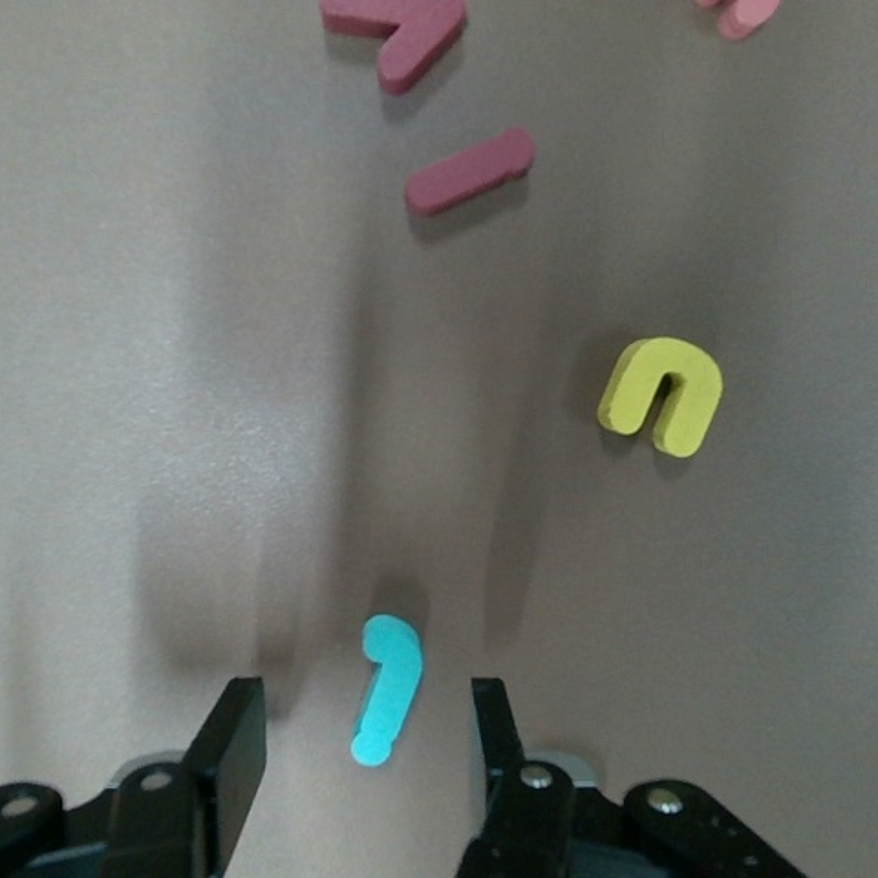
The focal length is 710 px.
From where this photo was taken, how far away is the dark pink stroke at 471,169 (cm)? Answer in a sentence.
Along the camera's viewing axis, the dark pink stroke at 471,169 is 15.1cm out.
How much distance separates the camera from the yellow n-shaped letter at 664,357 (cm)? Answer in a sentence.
The z-distance from the camera to the yellow n-shaped letter at 664,357 is 15.7cm.
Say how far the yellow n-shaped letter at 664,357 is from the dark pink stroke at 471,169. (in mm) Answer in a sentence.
The estimated distance from the dark pink stroke at 471,169 to the yellow n-shaped letter at 664,357 is 59mm.
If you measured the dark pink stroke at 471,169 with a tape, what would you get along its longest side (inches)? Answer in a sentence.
Measured end to end, the dark pink stroke at 471,169 is approximately 1.2in.
